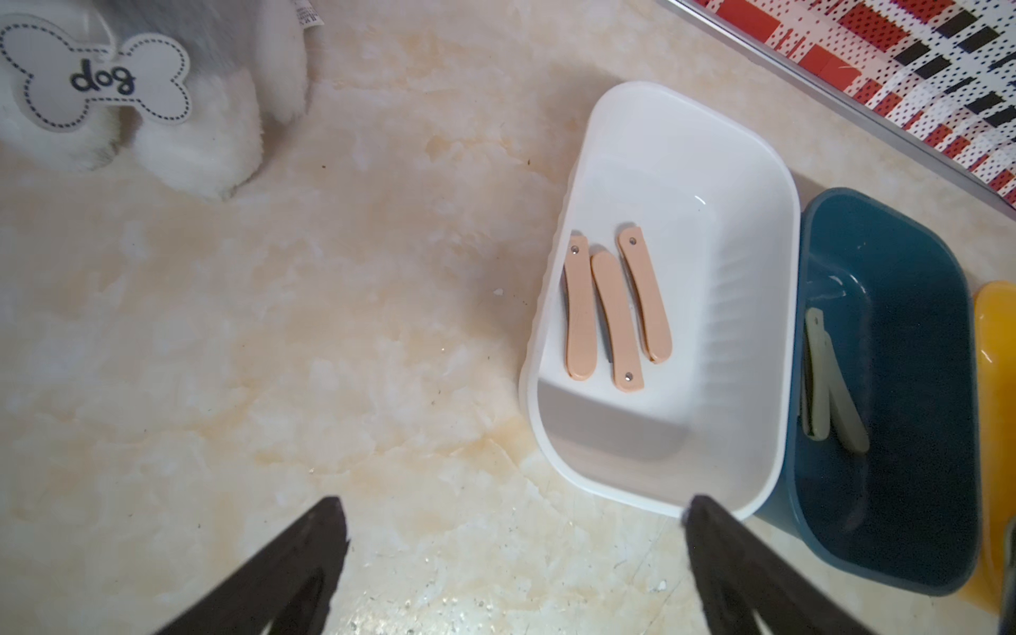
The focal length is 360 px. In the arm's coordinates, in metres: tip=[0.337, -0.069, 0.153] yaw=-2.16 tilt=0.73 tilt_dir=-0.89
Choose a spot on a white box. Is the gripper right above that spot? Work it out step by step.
White box: pixel (687, 164)
Where the gripper would land: (456, 448)
Offset right in the image: about 0.173 m
Offset up in the image: about 0.199 m
Image right, in the arm's axes = (cos(yaw), sin(yaw)) = (cos(-2.16), sin(-2.16)) = (-0.556, -0.831)
Image up, in the arm's axes = (-sin(yaw), cos(yaw)) = (0.831, -0.556)
Move = offset right * image right + offset up * image up = 0.173 * (-0.556, -0.831) + 0.199 * (0.831, -0.556) = (0.069, -0.254) m
New position = tip + move = (0.337, -0.069) + (0.069, -0.254) = (0.406, -0.323) m
Distance to move = sqrt(0.069^2 + (-0.254)^2) = 0.263 m
Lined up (within 0.02 m)? 0.263 >= 0.02, so no
